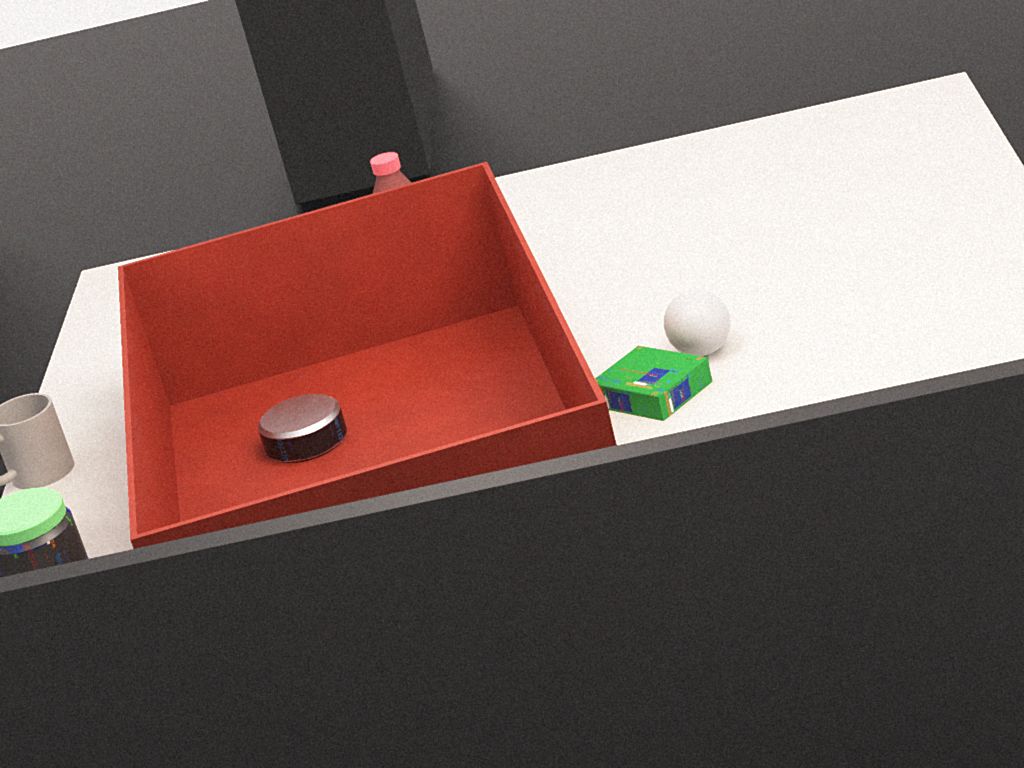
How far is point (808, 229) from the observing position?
246.3 cm

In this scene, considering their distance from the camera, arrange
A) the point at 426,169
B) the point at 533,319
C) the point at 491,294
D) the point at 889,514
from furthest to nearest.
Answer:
the point at 426,169
the point at 491,294
the point at 533,319
the point at 889,514

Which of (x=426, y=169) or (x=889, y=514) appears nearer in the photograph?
(x=889, y=514)

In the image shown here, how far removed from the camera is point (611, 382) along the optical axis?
2.190 m

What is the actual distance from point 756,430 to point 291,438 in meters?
0.875

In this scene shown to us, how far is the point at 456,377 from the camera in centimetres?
233.4

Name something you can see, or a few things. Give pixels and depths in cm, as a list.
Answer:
- box (653, 382): 217.0 cm
- ball (697, 322): 221.6 cm

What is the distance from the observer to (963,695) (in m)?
1.532

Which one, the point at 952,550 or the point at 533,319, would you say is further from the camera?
the point at 533,319

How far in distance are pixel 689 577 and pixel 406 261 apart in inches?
38.86

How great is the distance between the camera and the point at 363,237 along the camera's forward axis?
94.11 inches

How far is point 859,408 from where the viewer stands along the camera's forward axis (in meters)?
1.432

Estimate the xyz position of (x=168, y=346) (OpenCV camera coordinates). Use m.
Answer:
(-0.363, -0.040, 2.403)

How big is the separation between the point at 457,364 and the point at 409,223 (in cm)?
16.1

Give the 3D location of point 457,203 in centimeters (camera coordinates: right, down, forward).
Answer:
(-5.7, -19.0, 239.3)

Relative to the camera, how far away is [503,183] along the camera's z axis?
2.784 metres

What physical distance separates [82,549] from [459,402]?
1.422 feet

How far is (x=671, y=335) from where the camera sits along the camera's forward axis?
2.234 m
